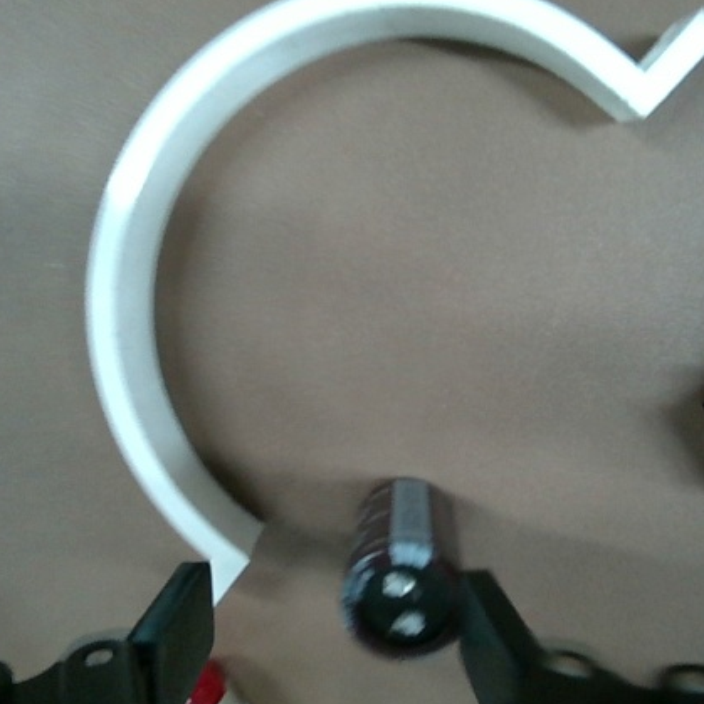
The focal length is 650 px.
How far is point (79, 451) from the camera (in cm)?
19.4
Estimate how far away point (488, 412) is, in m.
0.186
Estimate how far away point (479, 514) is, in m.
0.191
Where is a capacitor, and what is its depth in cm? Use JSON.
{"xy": [402, 578], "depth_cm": 14.2}
